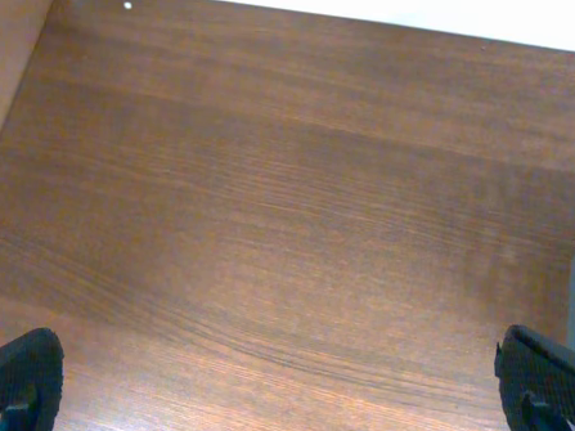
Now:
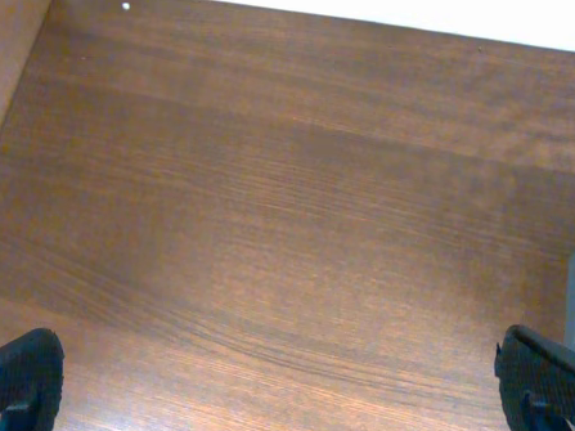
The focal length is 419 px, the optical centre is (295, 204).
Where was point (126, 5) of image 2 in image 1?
[128, 5]
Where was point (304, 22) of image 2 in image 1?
[306, 22]
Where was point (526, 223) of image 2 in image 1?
[529, 223]
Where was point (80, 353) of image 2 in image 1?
[82, 352]
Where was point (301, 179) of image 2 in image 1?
[303, 179]
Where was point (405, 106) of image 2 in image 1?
[408, 106]
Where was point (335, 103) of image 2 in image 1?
[337, 103]
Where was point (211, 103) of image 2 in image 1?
[213, 103]
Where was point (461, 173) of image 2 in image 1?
[463, 173]
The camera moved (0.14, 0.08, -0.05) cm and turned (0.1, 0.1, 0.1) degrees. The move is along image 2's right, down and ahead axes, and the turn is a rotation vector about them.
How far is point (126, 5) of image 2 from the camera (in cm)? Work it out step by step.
In image 1: (128, 5)
Lens distortion: small
Without the rotation = (128, 5) rotated by (-0.1, -0.1, -0.1) degrees = (127, 6)
Parallax in x = 127 - 126 = 1 px, too small to triangulate
Depth ≈ 56.1 cm
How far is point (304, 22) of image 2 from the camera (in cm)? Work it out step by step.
In image 1: (306, 22)
Lens distortion: small
Without the rotation = (306, 22) rotated by (-0.1, -0.1, -0.1) degrees = (305, 23)
Parallax in x = 305 - 304 = 1 px, too small to triangulate
Depth ≈ 52.8 cm
